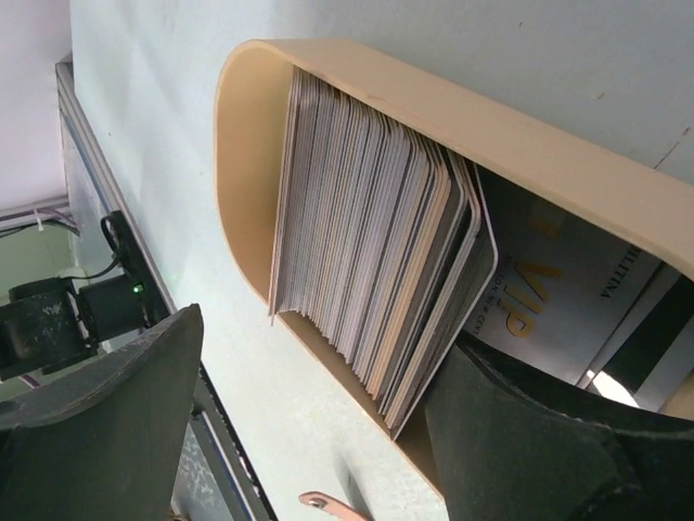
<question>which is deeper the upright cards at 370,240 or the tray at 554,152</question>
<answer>The upright cards.</answer>
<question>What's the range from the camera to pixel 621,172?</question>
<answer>4.2 inches.</answer>
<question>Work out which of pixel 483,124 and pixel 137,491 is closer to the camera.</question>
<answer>Pixel 137,491.</answer>
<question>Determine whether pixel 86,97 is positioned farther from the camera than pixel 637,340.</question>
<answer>Yes.</answer>
